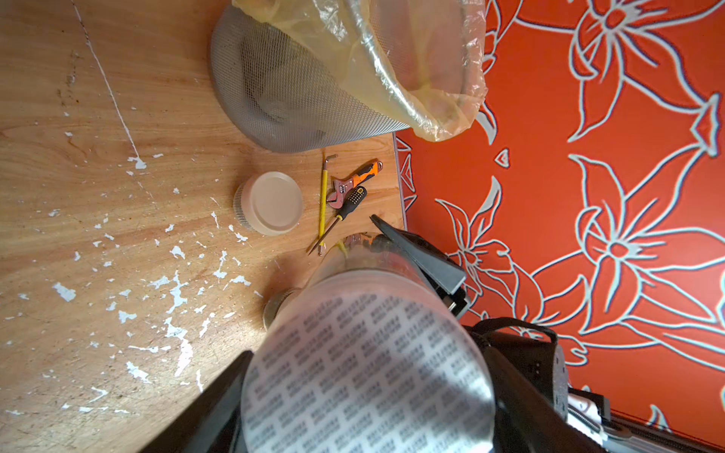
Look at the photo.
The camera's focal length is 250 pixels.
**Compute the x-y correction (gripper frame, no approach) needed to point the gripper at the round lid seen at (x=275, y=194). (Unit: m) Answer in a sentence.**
Move 0.123 m to the left and 0.039 m down.

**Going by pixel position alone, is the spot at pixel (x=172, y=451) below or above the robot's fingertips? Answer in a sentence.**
The spot at pixel (x=172, y=451) appears below the robot's fingertips in the picture.

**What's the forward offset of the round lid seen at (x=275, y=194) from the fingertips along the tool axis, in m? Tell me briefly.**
0.259 m.

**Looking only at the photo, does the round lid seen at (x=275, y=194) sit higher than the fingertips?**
Yes.

